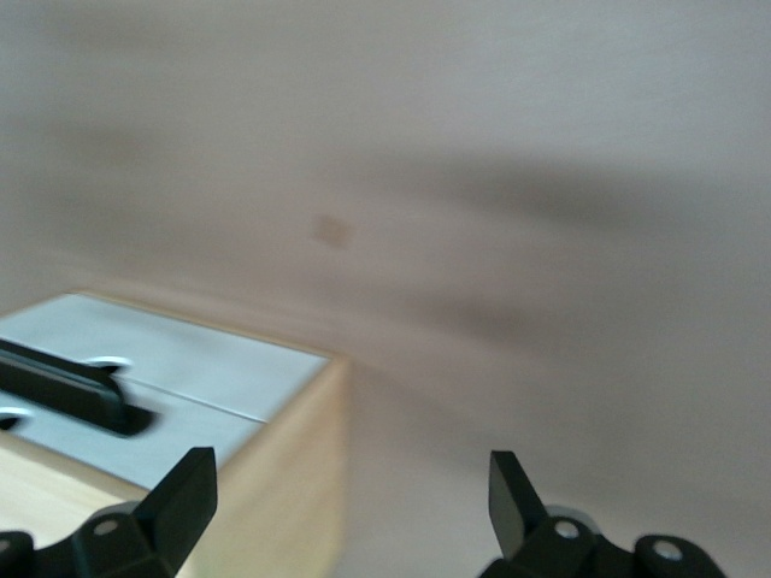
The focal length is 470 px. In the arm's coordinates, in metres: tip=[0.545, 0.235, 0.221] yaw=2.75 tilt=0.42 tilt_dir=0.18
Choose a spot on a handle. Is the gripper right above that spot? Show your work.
Handle: at (66, 388)
Spot straight below the gripper: (471, 278)
Offset right in the image ≈ -0.247 m
Offset up in the image ≈ -0.055 m
Image right, in the arm's axes = (cos(yaw), sin(yaw)) = (cos(2.75), sin(2.75)) = (-0.924, 0.382)
Image up, in the arm's axes = (-sin(yaw), cos(yaw)) = (-0.382, -0.924)
Move = offset right × image right + offset up × image up = -0.247 × (-0.924, 0.382) + (-0.055) × (-0.382, -0.924) = (0.249, -0.044) m
New position = tip + move = (0.545, 0.235) + (0.249, -0.044) = (0.794, 0.191) m
Length of the move = √(0.249² + (-0.044)²) = 0.253 m
Lined up (within 0.02 m)? 0.253 ≥ 0.02, so no
